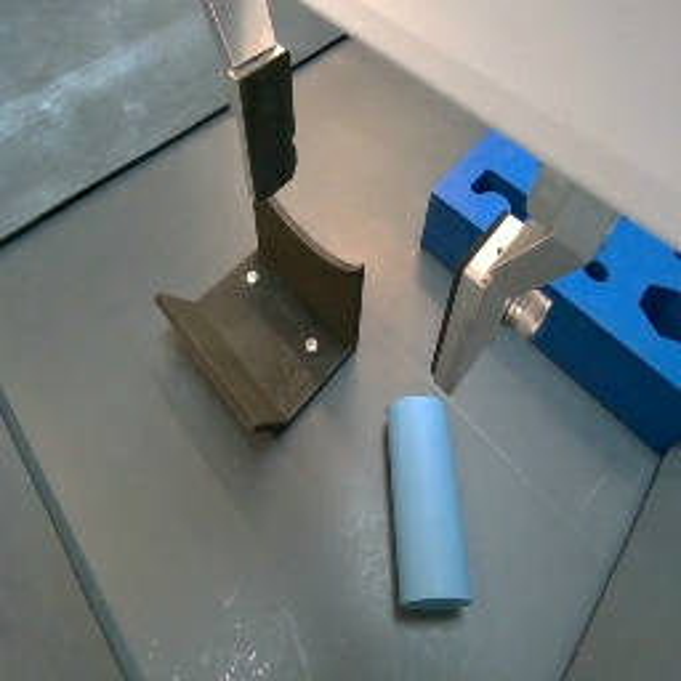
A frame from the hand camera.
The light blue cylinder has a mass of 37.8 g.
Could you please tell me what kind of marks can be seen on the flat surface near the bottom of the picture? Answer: Pale scuffs and scratches
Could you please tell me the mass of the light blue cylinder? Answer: 37.8 g
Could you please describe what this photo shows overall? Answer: The photo looks down past two metal gripper fingers at a grey work surface. A dark angled bracket and a light blue cylinder rest on the surface. A blue block with shaped cut-outs sits at the right.
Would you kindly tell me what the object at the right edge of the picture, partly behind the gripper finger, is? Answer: It is a blue block with shaped holes cut into it.
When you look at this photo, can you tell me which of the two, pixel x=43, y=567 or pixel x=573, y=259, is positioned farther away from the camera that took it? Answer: pixel x=43, y=567
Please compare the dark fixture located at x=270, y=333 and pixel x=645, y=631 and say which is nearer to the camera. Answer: pixel x=645, y=631
